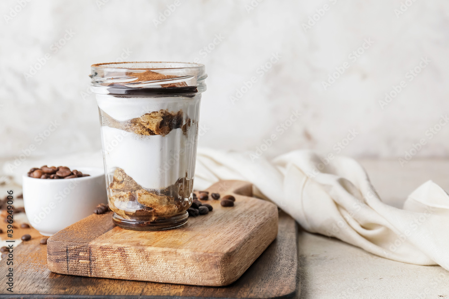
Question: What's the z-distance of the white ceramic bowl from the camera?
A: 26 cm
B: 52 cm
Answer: B

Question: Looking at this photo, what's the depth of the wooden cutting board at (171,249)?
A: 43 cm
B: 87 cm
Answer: A

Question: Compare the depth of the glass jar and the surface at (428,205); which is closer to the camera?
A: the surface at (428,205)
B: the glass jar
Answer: B

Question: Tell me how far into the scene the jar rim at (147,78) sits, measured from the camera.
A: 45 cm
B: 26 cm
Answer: A

